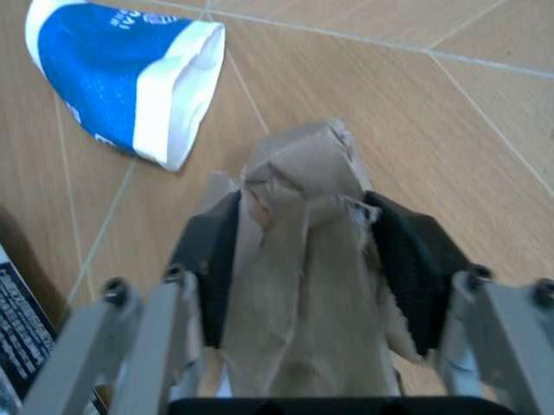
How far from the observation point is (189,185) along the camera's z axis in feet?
0.66

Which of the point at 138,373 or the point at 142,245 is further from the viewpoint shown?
the point at 142,245

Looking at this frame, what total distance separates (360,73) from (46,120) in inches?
10.40

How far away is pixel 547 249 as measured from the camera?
0.555 ft

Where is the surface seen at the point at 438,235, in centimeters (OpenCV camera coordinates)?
(5.6, 0.7, 9.4)

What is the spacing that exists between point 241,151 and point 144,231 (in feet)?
0.26

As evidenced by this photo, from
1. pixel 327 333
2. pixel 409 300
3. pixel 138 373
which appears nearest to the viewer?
pixel 138 373

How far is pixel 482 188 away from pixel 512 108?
0.201 feet

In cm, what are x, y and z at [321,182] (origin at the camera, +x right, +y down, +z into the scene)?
(2.3, -0.9, 13.2)

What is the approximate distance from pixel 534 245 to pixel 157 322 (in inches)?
8.51

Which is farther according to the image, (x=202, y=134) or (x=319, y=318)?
(x=202, y=134)

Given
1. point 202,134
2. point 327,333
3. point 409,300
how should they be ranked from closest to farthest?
point 409,300, point 327,333, point 202,134

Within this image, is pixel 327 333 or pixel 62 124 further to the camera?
pixel 62 124

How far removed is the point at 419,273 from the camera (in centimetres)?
8.9

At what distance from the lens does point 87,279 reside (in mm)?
184

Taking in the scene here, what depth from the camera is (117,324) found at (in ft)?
0.25

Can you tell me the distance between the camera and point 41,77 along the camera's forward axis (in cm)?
25.0

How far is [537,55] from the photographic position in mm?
218

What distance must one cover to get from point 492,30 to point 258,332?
0.870 ft

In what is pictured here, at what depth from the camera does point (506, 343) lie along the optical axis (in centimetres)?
6.3

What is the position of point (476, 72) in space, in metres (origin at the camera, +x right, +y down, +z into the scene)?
(0.160, -0.081, 0.217)

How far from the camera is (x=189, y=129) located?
20.1cm

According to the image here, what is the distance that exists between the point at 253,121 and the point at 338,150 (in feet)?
0.34
